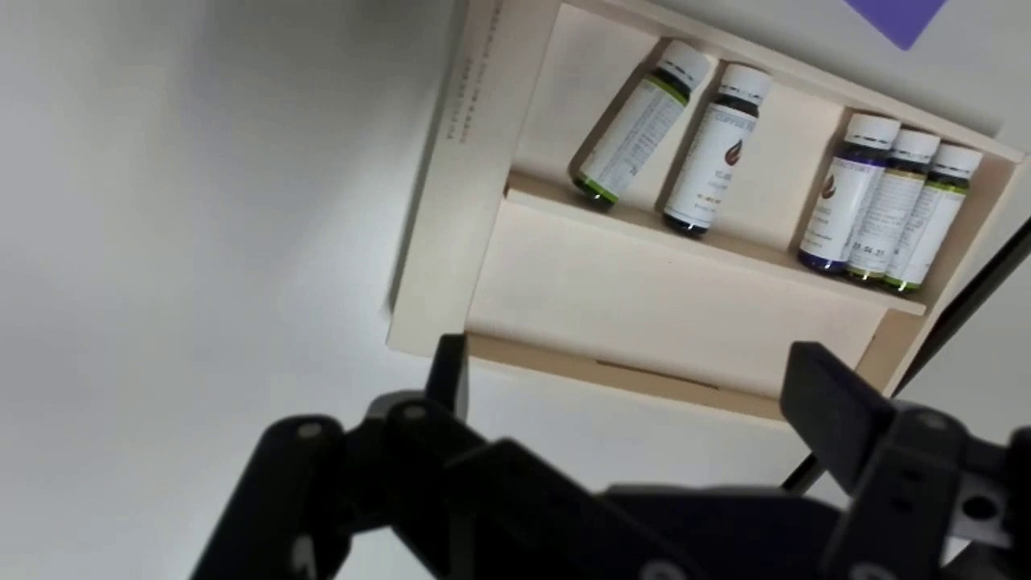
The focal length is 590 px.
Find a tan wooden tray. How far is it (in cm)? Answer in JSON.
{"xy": [439, 242], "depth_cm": 27.6}
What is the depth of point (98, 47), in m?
0.255
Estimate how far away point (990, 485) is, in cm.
11.1
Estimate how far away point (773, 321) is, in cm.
34.4
